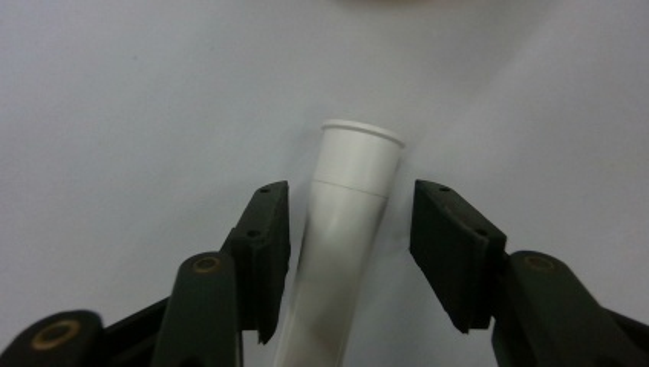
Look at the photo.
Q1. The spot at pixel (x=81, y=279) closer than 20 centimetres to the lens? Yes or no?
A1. Yes

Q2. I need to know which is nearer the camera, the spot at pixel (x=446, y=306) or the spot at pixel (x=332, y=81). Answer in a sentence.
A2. For the spot at pixel (x=446, y=306) versus the spot at pixel (x=332, y=81), closer to the camera is the spot at pixel (x=446, y=306).

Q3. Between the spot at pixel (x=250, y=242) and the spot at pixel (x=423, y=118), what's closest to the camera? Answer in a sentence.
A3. Comparing the spot at pixel (x=250, y=242) and the spot at pixel (x=423, y=118), the smaller distance from the camera belongs to the spot at pixel (x=250, y=242).

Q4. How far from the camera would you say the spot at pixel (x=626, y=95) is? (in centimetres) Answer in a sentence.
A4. The spot at pixel (x=626, y=95) has a depth from the camera of 11.7 centimetres.

